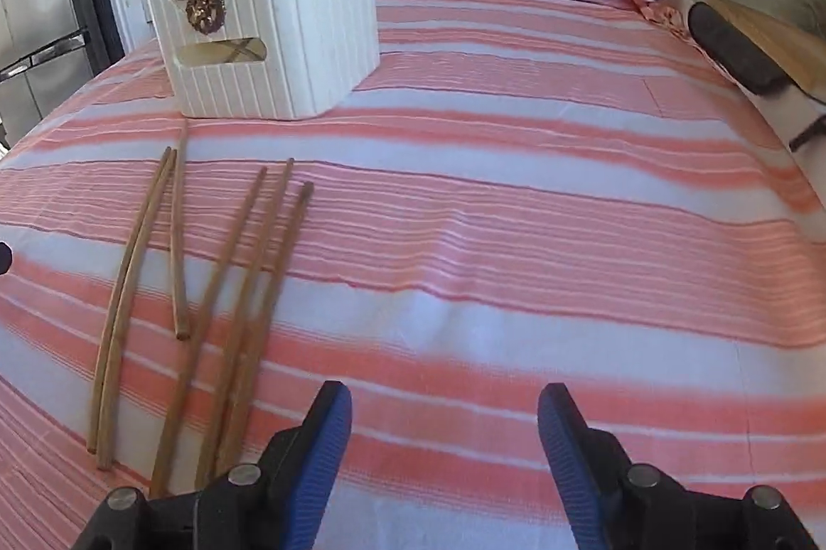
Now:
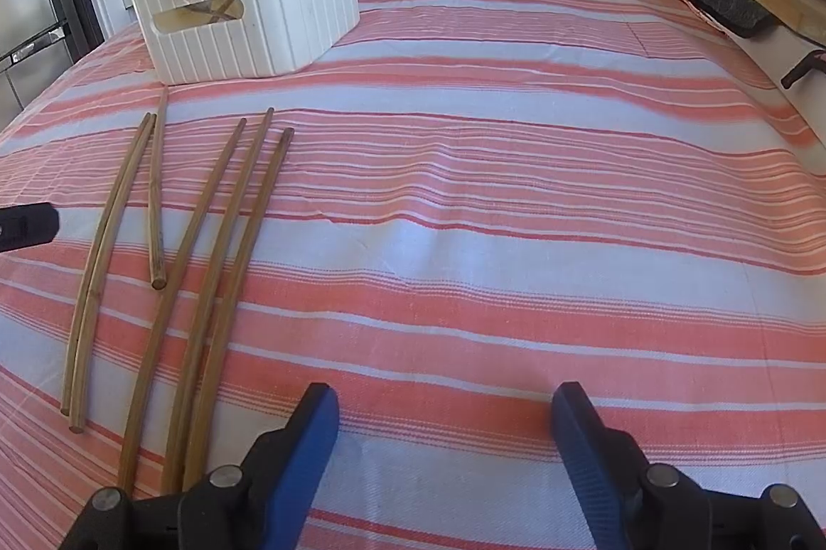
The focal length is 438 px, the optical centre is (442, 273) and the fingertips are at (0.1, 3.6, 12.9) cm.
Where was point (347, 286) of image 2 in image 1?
[363, 353]
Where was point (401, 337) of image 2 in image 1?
[413, 405]
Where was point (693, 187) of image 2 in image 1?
[694, 260]
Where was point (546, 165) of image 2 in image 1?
[556, 236]
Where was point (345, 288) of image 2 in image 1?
[362, 355]
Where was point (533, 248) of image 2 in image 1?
[539, 323]
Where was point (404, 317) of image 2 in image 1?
[416, 387]
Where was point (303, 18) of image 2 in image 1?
[324, 64]
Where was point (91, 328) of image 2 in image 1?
[116, 370]
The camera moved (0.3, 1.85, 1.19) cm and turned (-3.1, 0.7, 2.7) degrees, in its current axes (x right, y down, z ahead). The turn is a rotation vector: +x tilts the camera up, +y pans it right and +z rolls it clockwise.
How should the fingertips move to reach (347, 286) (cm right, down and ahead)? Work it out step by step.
In image 1: (363, 353)
Lens distortion: small
With the camera's turn undone = (363, 353) rotated by (3.1, -0.7, -2.7) degrees = (361, 333)
Disparity in y = 333 - 286 = 47 px
Pixels from centre = 333 - 273 = 60 px
Depth = (focal length * move down - pixels from centre * move ahead) / disparity = (438 * 1.85 - 60 * 1.19) / 47 = (810.3 - 71.4) / 47 = 738.9 / 47 = 15.7 cm
Right of the camera = (x - centre x) * depth / focal length = (347 - 442) * 15.7 / 438 = -3.4 cm
Down from the camera = (y - centre y) * depth / focal length = (286 - 273) * 15.7 / 438 = 0.5 cm
Offset = (right, down, depth) - fingertips = (-3.4, 0.5, 15.7) - (0.1, 3.6, 12.9) = (-3.5, -3.1, 2.8) cm
Between the fingers? no
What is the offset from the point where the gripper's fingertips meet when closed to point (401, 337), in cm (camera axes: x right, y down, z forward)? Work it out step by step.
In image 1: (413, 405)
Lens distortion: too large to triangulate
Depth by eye ~ 13.8 cm
Right of the camera = (x - centre x) * depth / focal length = (401 - 442) * 13.8 / 438 = -1.3 cm
Down from the camera = (y - centre y) * depth / focal length = (337 - 273) * 13.8 / 438 = 2.0 cm
Offset = (right, down, depth) - fingertips = (-1.3, 2.0, 13.8) - (0.1, 3.6, 12.9) = (-1.4, -1.6, 0.9) cm
Between the fingers? maybe
